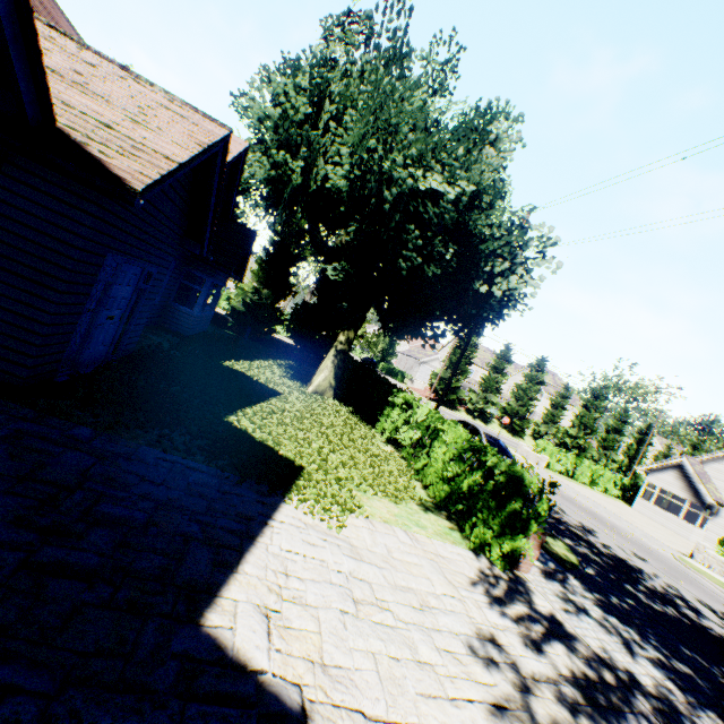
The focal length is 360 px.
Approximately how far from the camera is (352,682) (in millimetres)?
3053

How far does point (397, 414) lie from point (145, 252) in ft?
28.6

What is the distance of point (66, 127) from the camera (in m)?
4.72

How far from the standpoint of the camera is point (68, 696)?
214 centimetres

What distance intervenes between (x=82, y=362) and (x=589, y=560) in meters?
12.7

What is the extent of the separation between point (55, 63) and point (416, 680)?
30.9 ft

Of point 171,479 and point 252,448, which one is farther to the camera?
point 252,448

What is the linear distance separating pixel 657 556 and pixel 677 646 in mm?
10048

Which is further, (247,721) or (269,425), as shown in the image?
(269,425)

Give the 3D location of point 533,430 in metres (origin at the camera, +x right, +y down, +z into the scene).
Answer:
(24.10, 9.62, 50.91)

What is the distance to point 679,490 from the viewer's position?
26188 millimetres

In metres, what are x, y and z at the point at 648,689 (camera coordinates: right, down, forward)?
(3.89, 4.44, 4.91)

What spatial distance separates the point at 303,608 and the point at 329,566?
852mm

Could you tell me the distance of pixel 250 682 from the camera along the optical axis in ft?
8.79

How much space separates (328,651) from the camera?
10.7ft

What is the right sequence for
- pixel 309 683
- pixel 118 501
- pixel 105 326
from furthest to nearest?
pixel 105 326, pixel 118 501, pixel 309 683

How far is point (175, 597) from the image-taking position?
3.08 m

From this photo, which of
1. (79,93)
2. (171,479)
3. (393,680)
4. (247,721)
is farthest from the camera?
(79,93)

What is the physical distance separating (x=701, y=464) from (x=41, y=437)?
36965mm

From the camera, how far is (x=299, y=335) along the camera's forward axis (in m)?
22.1

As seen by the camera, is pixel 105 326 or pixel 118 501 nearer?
pixel 118 501

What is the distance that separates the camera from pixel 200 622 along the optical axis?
2963mm

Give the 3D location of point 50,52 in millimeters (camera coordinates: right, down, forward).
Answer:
(-4897, -4861, 5688)
